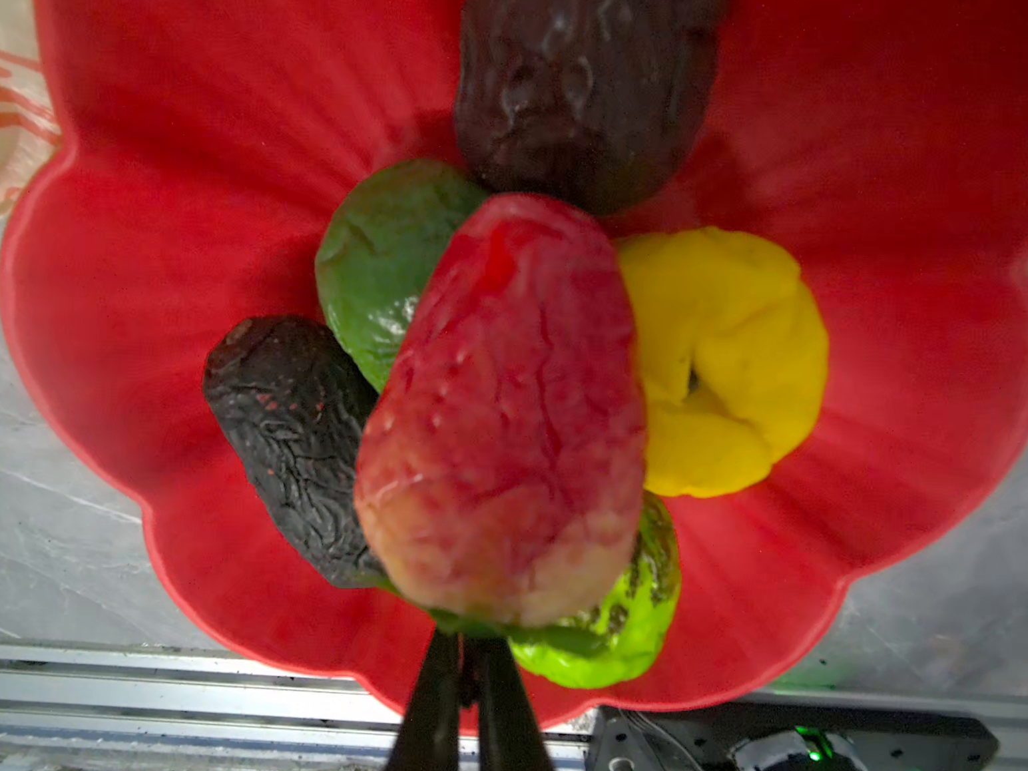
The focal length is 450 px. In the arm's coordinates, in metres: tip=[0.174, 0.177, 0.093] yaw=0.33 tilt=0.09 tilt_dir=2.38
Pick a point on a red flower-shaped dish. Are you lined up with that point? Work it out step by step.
Red flower-shaped dish: pixel (887, 146)
Going straight down, the gripper lands at: (466, 437)
Error right in the picture ≈ 0.100 m
Error up in the picture ≈ 0.094 m
Picture right, in the arm's axes = (cos(yaw), sin(yaw)) = (cos(0.33), sin(0.33)) = (0.946, 0.324)
Picture up, in the arm's axes = (-sin(yaw), cos(yaw)) = (-0.324, 0.946)
Move = error right · picture right + error up · picture up = 0.100 · (0.946, 0.324) + 0.094 · (-0.324, 0.946) = (0.064, 0.121) m
Goal = tip + move = (0.174, 0.177) + (0.064, 0.121) = (0.238, 0.298) m
Length of the move = √(0.064² + 0.121²) = 0.137 m
Lined up (within 0.02 m)? 0.137 ≥ 0.02, so no
